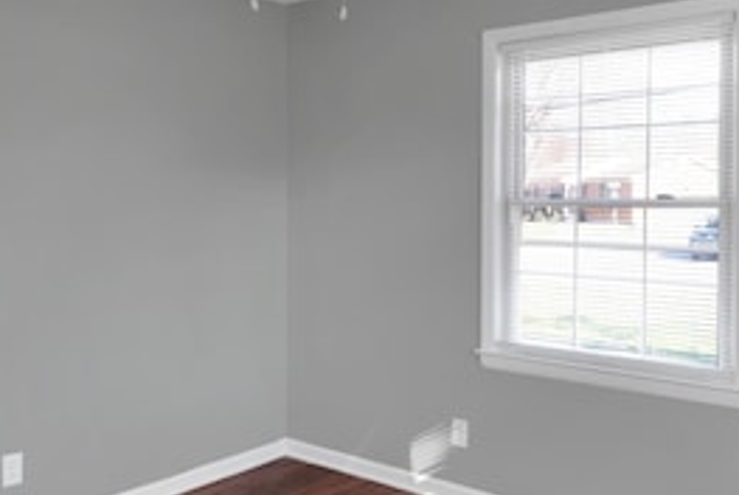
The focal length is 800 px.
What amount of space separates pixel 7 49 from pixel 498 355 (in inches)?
97.2

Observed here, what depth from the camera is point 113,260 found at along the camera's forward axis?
374 centimetres

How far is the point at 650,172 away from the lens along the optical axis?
10.4 ft

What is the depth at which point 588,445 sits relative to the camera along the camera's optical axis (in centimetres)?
338

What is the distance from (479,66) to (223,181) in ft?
4.80

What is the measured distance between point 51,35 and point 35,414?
5.30 feet

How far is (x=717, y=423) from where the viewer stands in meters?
3.01

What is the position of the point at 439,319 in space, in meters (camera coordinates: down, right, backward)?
(0.33, 0.34, -3.87)

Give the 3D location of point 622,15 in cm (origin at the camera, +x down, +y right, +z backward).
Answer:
(-95, 103, -316)

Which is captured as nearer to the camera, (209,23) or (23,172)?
(23,172)

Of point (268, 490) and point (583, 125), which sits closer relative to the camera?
point (583, 125)

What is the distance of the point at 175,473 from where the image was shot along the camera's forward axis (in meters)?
4.02

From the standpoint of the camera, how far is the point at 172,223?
3.96 m

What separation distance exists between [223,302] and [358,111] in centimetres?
121

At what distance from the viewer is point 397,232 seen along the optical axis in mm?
4008

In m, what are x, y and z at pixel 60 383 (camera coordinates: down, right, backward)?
(0.58, -1.33, -3.57)

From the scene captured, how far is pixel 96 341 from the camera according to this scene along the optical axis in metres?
3.70

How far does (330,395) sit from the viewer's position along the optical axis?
4.35m

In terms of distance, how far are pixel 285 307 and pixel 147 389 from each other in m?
0.93

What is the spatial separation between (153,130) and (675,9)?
2391mm

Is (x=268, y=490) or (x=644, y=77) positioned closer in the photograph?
(x=644, y=77)
